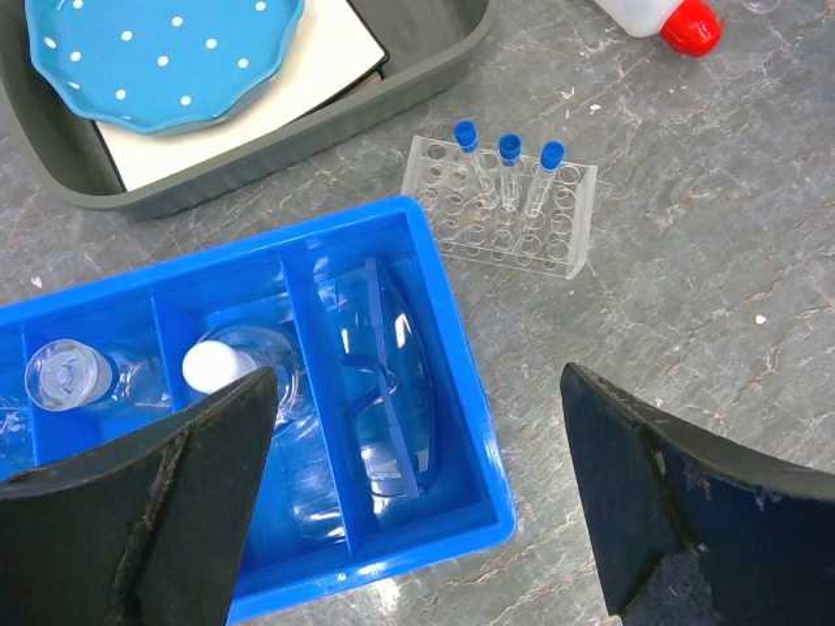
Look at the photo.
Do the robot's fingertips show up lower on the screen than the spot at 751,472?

No

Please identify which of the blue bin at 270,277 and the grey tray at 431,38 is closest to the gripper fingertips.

The blue bin

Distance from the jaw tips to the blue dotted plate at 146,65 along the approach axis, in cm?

29.1 centimeters

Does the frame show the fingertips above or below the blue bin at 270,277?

Below

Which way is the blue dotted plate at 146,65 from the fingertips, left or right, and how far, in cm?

19.8 centimeters left

